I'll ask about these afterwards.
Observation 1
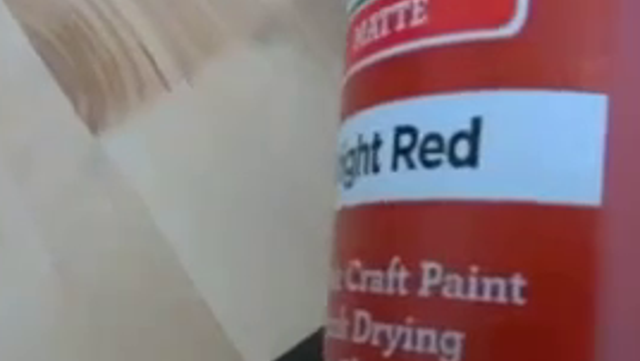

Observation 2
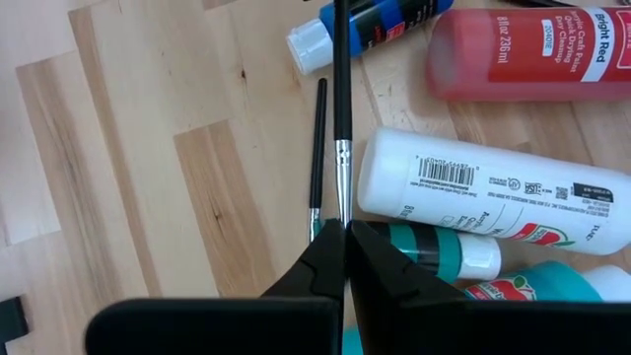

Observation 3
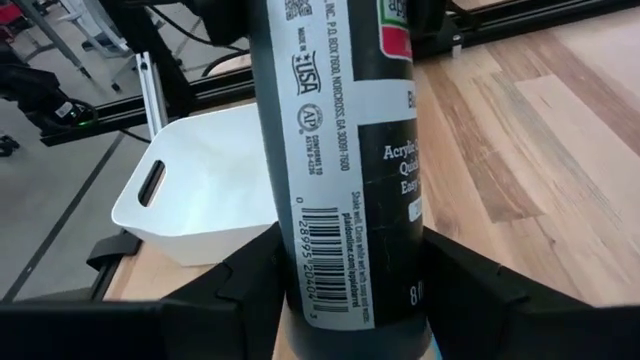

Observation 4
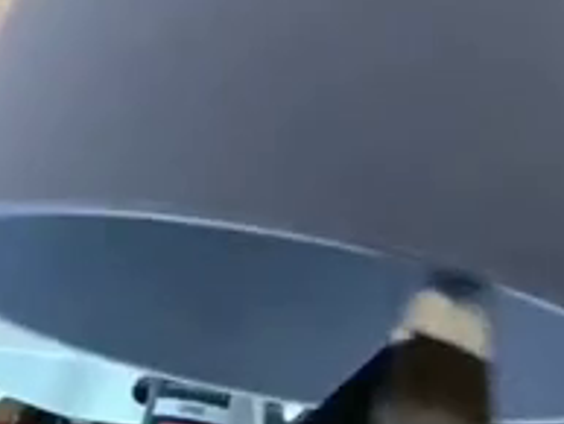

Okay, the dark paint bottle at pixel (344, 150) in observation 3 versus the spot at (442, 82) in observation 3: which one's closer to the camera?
That's the dark paint bottle at pixel (344, 150) in observation 3.
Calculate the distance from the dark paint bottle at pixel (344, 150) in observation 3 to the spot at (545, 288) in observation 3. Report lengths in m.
It comes to 0.050 m.
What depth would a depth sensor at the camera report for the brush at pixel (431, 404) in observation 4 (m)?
About 0.075 m from the camera.
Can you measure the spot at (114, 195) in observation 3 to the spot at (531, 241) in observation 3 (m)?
Around 2.033 m, point to point.
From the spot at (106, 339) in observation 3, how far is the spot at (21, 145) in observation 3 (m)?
I get 3.449 m.
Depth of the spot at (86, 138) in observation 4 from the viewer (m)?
It's roughly 0.089 m from the lens.
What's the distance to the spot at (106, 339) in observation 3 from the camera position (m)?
Around 0.036 m.
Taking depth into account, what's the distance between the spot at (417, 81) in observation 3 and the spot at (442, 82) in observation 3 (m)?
Roughly 0.032 m in a straight line.
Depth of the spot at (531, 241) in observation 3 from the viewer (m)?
The spot at (531, 241) in observation 3 sits about 0.246 m away.
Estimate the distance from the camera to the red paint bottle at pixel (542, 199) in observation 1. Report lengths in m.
That's 0.062 m.
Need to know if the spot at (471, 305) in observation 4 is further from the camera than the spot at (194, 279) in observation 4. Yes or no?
no
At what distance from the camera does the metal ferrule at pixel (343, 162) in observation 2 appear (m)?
0.107 m from the camera.
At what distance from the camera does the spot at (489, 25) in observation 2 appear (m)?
Depth: 0.162 m.
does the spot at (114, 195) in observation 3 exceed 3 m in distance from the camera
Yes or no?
no
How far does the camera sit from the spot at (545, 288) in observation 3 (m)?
0.065 m.
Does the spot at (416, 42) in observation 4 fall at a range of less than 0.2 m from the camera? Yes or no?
yes
